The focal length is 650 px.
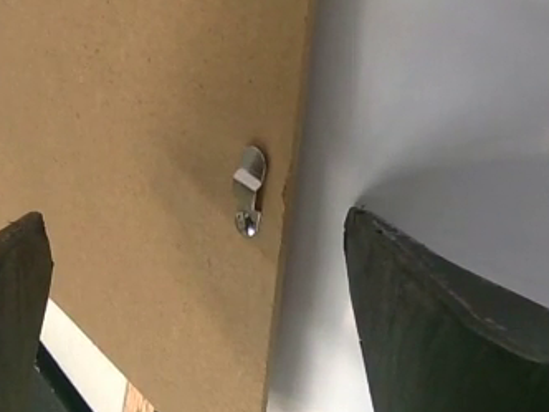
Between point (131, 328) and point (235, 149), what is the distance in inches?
3.84

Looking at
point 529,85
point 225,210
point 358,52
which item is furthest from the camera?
point 225,210

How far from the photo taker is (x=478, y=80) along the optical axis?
0.13m

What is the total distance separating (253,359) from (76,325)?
0.11 metres

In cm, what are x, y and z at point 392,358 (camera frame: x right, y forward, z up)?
(2.0, 12.0, -2.7)

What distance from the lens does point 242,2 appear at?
148 mm

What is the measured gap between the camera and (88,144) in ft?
0.70

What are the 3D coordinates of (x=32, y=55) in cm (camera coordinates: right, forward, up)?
(-8.8, 22.1, 5.4)

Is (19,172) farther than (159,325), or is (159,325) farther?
(19,172)

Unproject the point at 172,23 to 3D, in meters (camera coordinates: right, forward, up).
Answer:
(-0.027, 0.166, 0.049)

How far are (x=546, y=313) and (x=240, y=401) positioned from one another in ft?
0.40

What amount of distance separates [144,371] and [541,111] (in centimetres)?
16.6

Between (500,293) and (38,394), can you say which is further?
(38,394)

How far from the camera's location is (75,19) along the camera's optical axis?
19.6 cm

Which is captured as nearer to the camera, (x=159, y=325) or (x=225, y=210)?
(x=225, y=210)

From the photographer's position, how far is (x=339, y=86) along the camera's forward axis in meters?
0.15

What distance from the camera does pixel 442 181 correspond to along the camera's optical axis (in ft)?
0.46

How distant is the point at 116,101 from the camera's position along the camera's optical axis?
194 mm

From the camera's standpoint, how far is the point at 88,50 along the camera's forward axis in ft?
0.65

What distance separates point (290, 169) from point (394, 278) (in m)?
0.05

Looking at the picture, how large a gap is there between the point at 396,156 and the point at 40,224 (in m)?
0.08

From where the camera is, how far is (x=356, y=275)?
146mm

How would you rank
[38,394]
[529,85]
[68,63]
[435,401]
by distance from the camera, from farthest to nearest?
[38,394] → [68,63] → [529,85] → [435,401]
